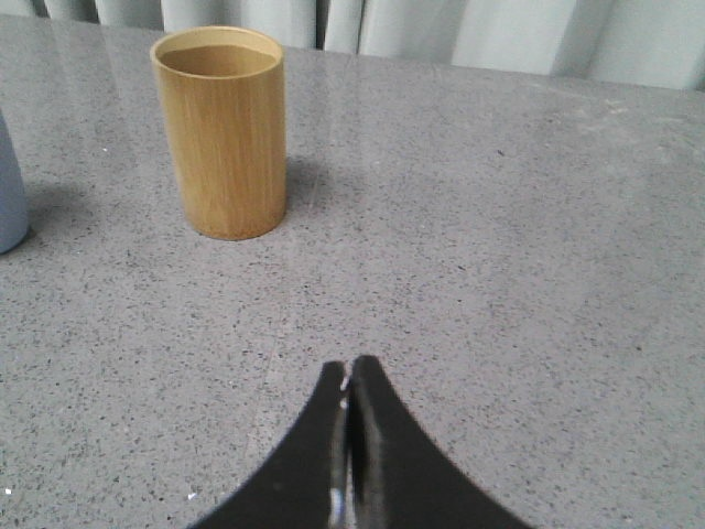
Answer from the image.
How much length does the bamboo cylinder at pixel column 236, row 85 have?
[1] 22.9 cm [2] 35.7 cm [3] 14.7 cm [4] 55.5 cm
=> 3
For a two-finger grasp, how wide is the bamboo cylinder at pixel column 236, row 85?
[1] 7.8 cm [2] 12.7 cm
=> 1
